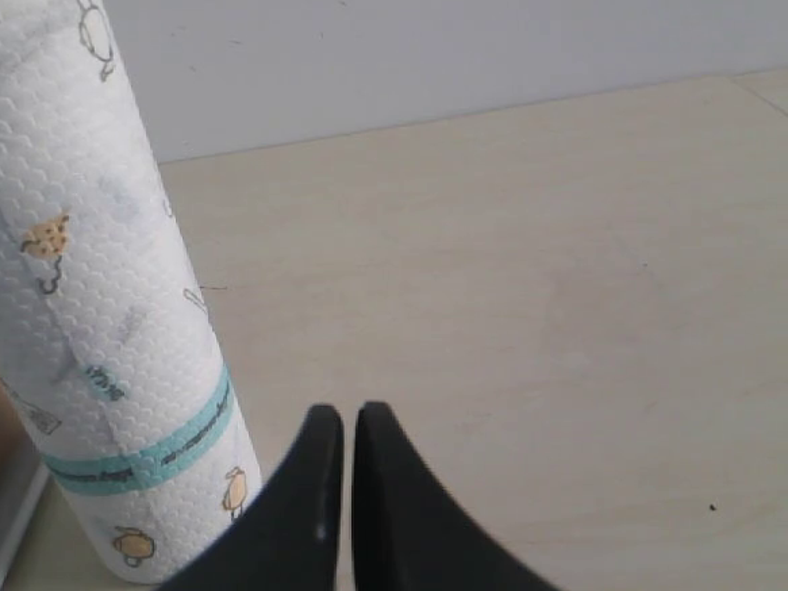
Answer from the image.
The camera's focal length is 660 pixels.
the paper towel roll @ (53,241) sideways correction: left: 92mm
gripper advance to level with the paper towel roll @ (53,241): 99mm
